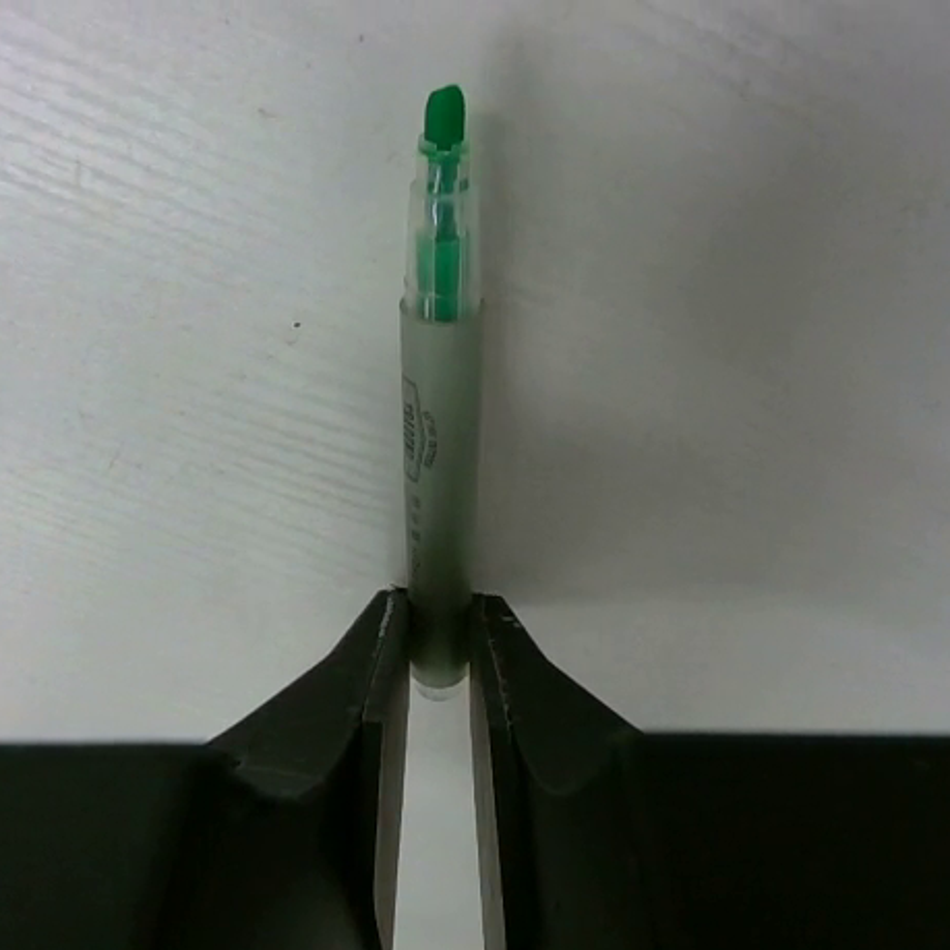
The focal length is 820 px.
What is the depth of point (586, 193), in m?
0.10
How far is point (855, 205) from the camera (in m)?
0.10
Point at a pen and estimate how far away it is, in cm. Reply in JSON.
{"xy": [441, 288], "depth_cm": 10.2}
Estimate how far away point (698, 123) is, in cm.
9.9
